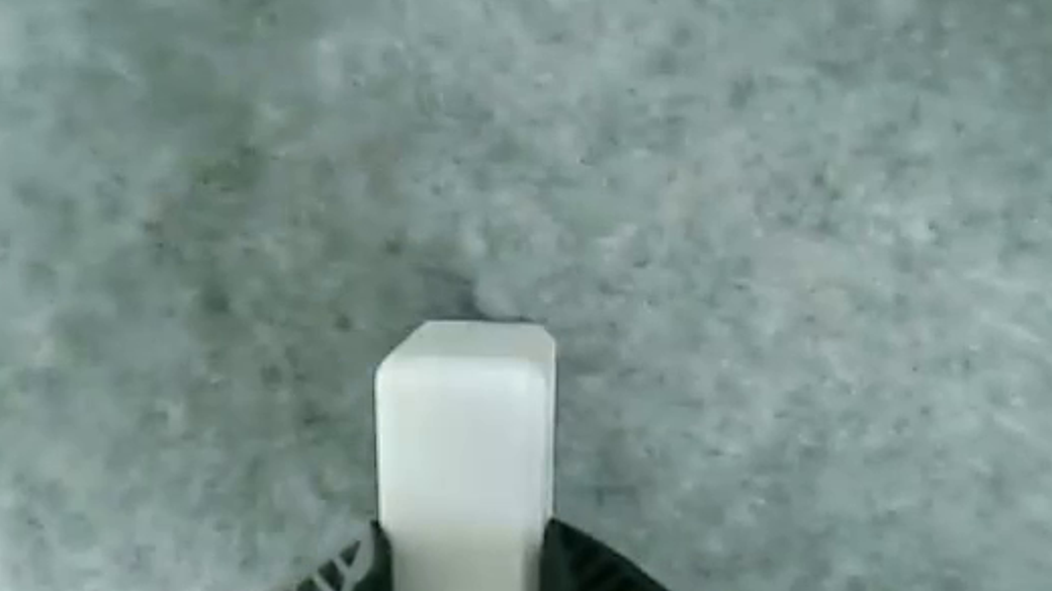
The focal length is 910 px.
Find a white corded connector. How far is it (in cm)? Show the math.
Location: (464, 444)
Edges: (381, 525), (545, 525)
Size in pixels = 545 − 381 = 164 px
Real size ≈ 2.2 cm
Depth = focal length × real size ÷ size in pixels = 910 × 2.2 ÷ 164 = 12.2 cm
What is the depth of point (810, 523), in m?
0.137
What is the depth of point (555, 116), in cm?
12.6
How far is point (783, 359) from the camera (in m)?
0.130
